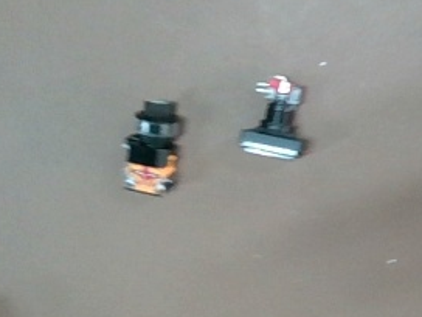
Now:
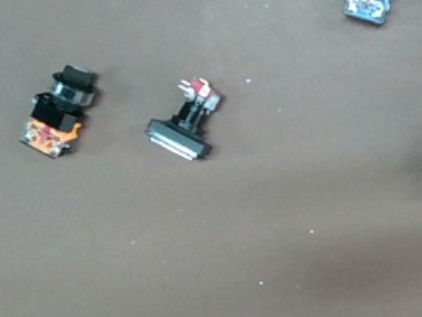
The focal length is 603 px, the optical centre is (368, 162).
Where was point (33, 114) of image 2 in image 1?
[129, 159]
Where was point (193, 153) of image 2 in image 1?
[290, 151]
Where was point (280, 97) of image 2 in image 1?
[359, 70]
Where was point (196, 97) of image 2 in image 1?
[277, 95]
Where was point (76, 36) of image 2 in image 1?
[144, 71]
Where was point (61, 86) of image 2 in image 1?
[145, 123]
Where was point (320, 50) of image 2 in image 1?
[386, 10]
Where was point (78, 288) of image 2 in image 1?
[218, 313]
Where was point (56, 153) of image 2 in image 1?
[160, 189]
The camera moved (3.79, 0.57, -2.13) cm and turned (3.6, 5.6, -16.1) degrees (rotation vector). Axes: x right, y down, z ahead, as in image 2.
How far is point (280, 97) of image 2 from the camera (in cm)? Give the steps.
In image 1: (359, 70)
Lens distortion: small
Without the rotation = (359, 70) rotated by (-3.6, -5.6, 16.1) degrees = (321, 101)
Shift in x = 321 - 280 = 41 px
Pixels from centre = 321 - 368 = -47 px
Depth = (focal length * move right - pixels from centre * move ahead) / shift = (603 * 3.79 - (-47) * (-2.13)) / 41 = (2285.37 - 100.11) / 41 = 2185.26 / 41 = 53.3 cm
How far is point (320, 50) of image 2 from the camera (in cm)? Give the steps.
In image 1: (386, 10)
Lens distortion: small
Without the rotation = (386, 10) rotated by (-3.6, -5.6, 16.1) degrees = (364, 52)
Shift in x = 364 - 320 = 44 px
Pixels from centre = 364 - 368 = -4 px
Depth = (focal length * move right - pixels from centre * move ahead) / shift = (603 * 3.79 - (-4) * (-2.13)) / 44 = (2285.37 - 8.52) / 44 = 2276.85 / 44 = 51.7 cm
